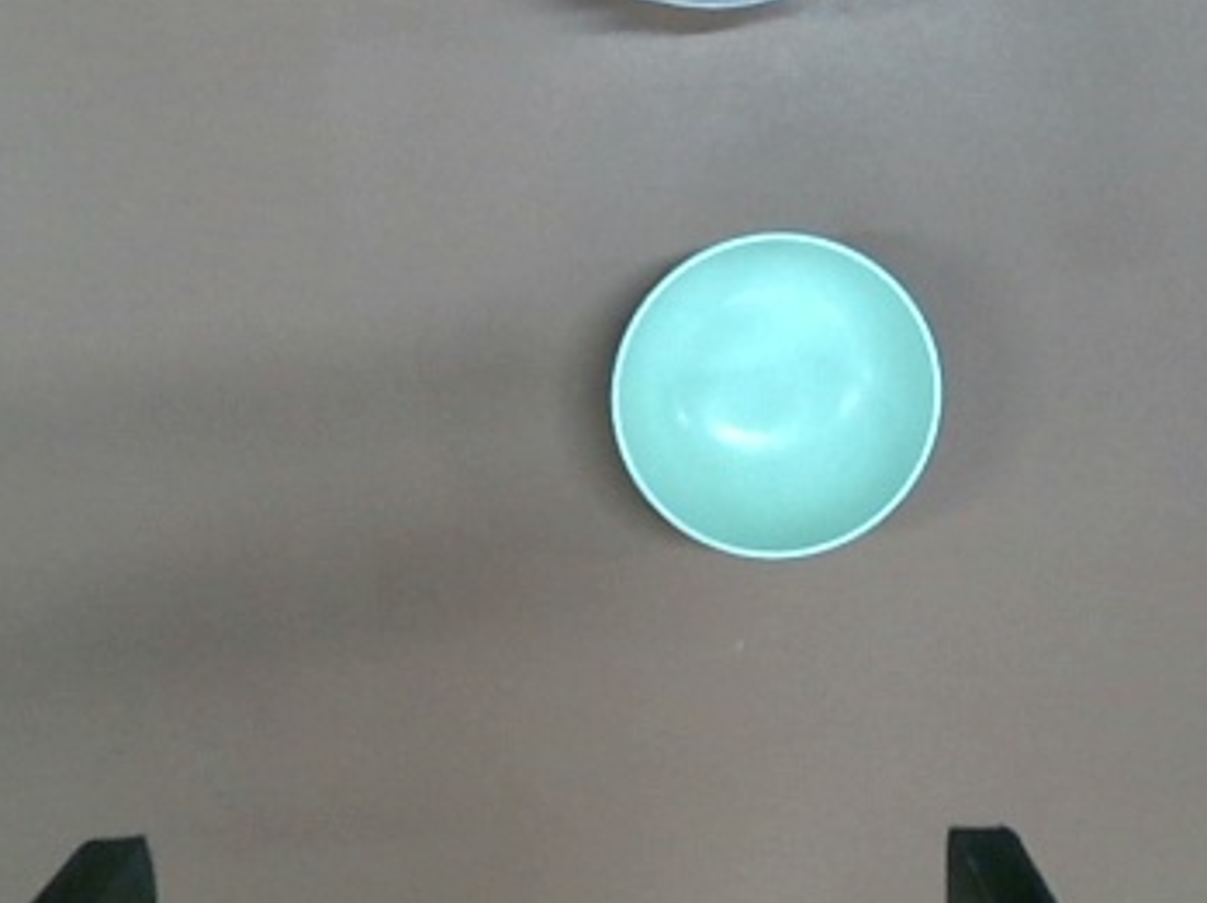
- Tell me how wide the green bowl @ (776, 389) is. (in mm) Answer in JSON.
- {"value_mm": 137}
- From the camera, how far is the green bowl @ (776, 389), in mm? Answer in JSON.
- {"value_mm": 594}
